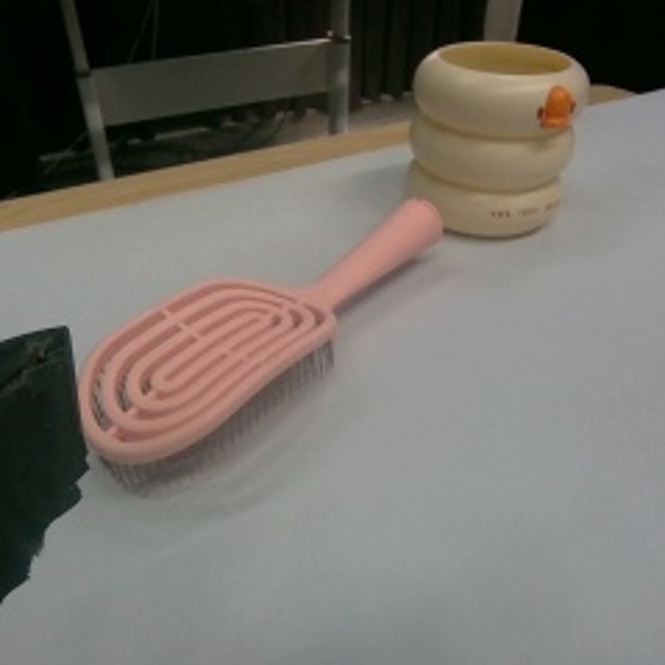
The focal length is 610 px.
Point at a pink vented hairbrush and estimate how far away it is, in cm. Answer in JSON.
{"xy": [235, 338], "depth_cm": 25.2}
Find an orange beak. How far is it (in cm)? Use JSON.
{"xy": [555, 115], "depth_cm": 33.0}
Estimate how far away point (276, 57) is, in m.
1.738
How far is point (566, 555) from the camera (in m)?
0.209
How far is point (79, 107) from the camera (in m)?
1.708
